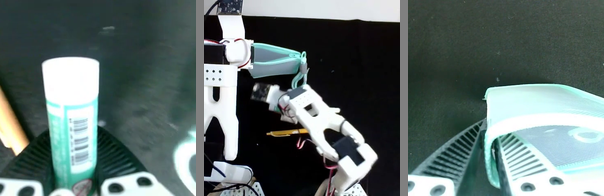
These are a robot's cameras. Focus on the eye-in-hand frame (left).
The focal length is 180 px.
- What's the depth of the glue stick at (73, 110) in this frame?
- 0.077 metres.
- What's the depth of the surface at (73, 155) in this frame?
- 0.083 metres.
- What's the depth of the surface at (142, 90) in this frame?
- 0.163 metres.
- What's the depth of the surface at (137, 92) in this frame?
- 0.162 metres.
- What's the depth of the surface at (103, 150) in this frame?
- 0.100 metres.
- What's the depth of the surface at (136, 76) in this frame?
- 0.158 metres.
